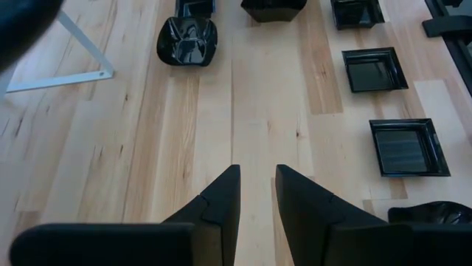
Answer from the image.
Input: sideways move needed to align with the glossy black mini plate at pixel (x=410, y=155)? Tell me briefly.
Output: Estimate: 0.169 m to the right.
Input: The glossy black mini plate at pixel (x=410, y=155): how far in front of the fingers, along the direction the hand points? Tell me briefly.
Output: 0.128 m in the pointing direction.
